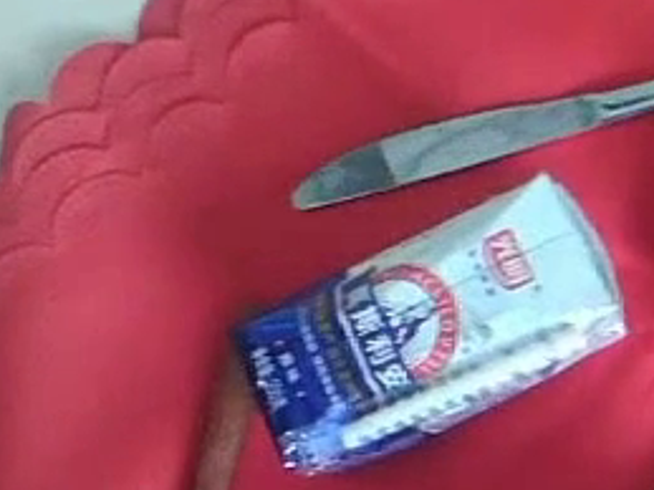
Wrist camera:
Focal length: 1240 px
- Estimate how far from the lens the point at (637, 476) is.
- 0.357 m.
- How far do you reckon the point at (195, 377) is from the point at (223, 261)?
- 0.039 m.
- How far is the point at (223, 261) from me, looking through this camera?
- 0.413 m.
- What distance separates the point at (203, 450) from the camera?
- 0.396 m.
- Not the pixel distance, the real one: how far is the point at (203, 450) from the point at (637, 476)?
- 0.134 m.
